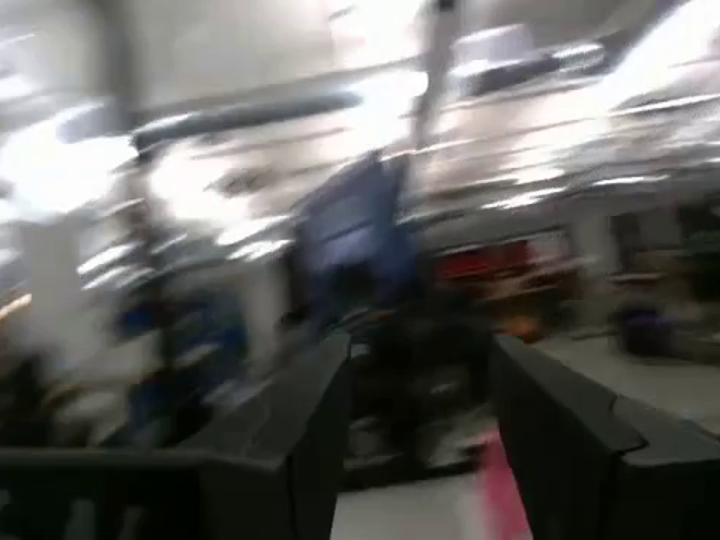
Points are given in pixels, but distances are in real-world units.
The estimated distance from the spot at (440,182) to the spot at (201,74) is 2.12 m.
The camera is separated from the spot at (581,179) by 4.24 m.
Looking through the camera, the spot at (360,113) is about 3.81 m away.
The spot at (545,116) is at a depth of 4.15 m.
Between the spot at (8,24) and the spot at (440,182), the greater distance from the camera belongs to the spot at (440,182).
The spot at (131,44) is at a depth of 3.18 m.
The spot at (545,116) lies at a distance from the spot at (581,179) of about 0.64 m.
